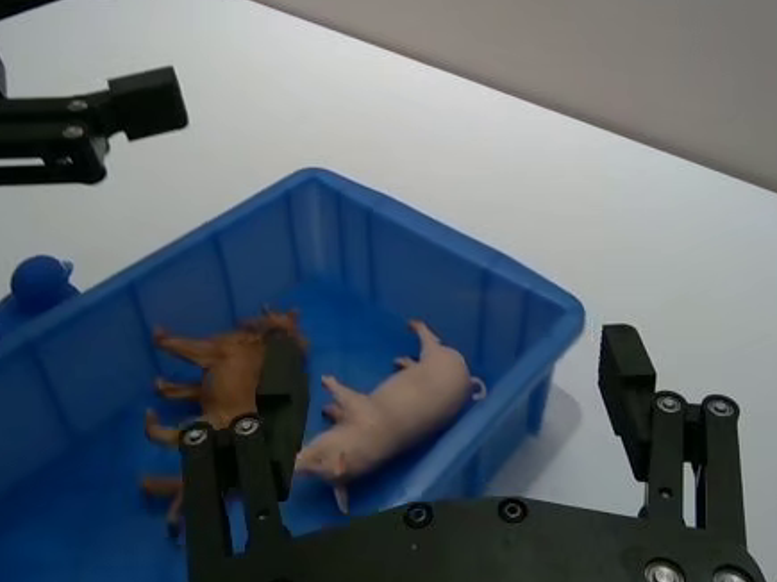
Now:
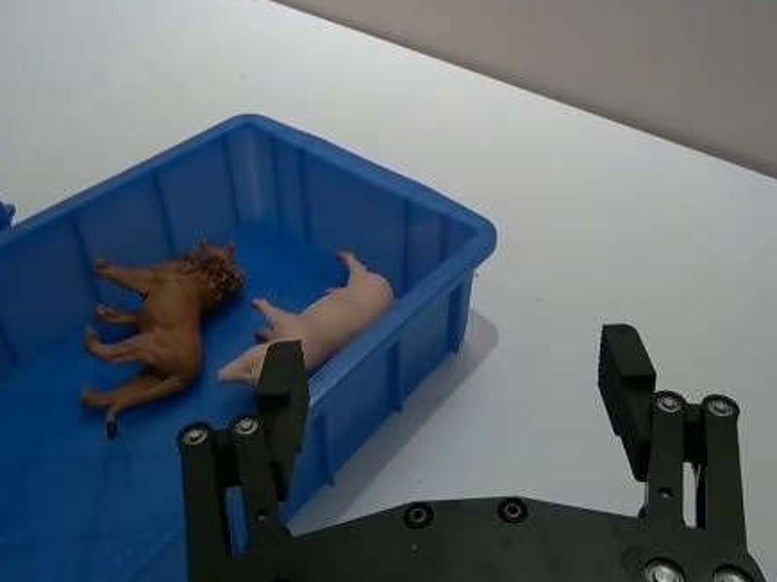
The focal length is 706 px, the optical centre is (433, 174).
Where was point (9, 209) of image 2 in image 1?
[67, 268]
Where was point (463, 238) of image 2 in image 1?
[548, 316]
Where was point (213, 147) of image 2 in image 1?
[276, 205]
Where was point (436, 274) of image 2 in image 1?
[522, 364]
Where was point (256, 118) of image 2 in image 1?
[320, 173]
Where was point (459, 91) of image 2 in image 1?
[527, 130]
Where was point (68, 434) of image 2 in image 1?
[127, 524]
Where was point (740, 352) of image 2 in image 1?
out of view
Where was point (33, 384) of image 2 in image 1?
[90, 465]
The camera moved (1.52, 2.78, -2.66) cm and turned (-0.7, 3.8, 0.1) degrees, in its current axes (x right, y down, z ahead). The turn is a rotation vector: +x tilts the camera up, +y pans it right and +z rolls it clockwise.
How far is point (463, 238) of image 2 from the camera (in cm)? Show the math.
Same point in image 1: (548, 316)
Lens distortion: small
Corrected for the turn = (548, 316) rotated by (0.7, -3.8, -0.1) degrees = (500, 306)
Shift in y = 306 - 238 = 68 px
Pixels from centre = 306 - 174 = 132 px
Depth = (focal length · move down - pixels from centre · move ahead) / shift = (706 · 2.78 - 132 · (-2.66)) / 68 = (1962.68 - (-351.12)) / 68 = 2313.8 / 68 = 34.0 cm
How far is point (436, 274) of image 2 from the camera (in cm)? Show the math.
Same point in image 1: (522, 364)
Lens distortion: small
Corrected for the turn = (522, 364) rotated by (0.7, -3.8, -0.1) degrees = (475, 354)
Shift in y = 354 - 274 = 80 px
Pixels from centre = 354 - 174 = 180 px
Depth = (focal length · move down - pixels from centre · move ahead) / shift = (706 · 2.78 - 180 · (-2.66)) / 80 = (1962.68 - (-478.8)) / 80 = 2441.48 / 80 = 30.5 cm
